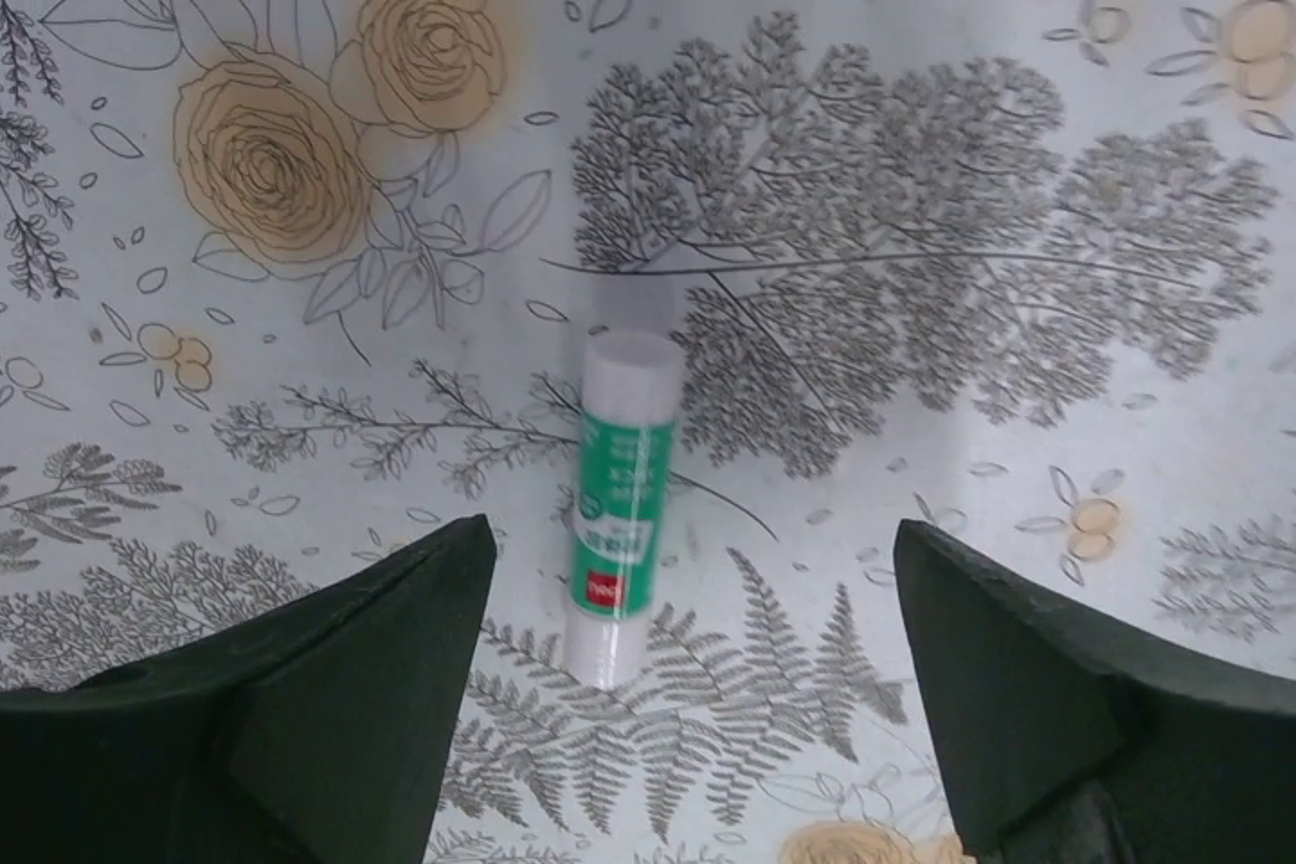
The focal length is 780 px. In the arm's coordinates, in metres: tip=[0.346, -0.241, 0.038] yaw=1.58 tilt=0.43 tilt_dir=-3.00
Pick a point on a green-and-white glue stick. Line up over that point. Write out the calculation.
Green-and-white glue stick: pixel (627, 506)
Going straight down, the gripper lands at: (698, 470)
Error right in the image ≈ -0.013 m
Error up in the image ≈ 0.001 m
Image right, in the arm's axes = (cos(yaw), sin(yaw)) = (cos(1.58), sin(1.58)) = (-0.009, 1.000)
Image up, in the arm's axes = (-sin(yaw), cos(yaw)) = (-1.000, -0.009)
Move = error right × image right + error up × image up = -0.013 × (-0.009, 1.000) + 0.001 × (-1.000, -0.009) = (-0.001, -0.013) m
New position = tip + move = (0.346, -0.241) + (-0.001, -0.013) = (0.345, -0.254) m
Length of the move = √((-0.001)² + (-0.013)²) = 0.013 m
Lined up already (within 0.02 m)? 0.013 < 0.02, so yes
